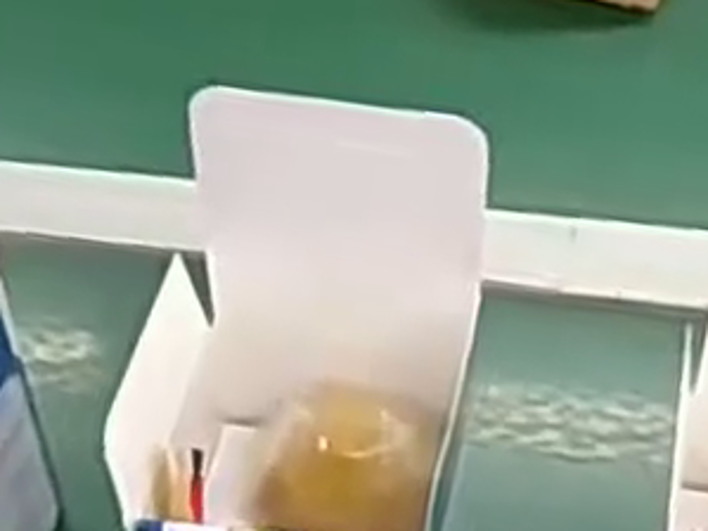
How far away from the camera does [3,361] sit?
1.535 ft

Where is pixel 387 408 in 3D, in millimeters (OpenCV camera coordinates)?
(9, 41, 451)

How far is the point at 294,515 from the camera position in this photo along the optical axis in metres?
0.454

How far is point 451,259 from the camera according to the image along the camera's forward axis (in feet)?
1.429

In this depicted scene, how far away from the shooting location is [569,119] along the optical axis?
3.326 ft

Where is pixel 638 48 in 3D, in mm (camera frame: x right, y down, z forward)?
(161, -122, 918)

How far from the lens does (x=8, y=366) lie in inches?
18.62

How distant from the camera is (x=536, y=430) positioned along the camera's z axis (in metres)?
0.563

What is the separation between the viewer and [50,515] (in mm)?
526

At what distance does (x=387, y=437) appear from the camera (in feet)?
1.466

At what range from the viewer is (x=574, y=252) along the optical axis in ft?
2.003

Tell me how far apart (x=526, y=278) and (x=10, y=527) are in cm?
20.2

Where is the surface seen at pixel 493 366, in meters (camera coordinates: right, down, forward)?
(0.050, 0.037, 0.576)
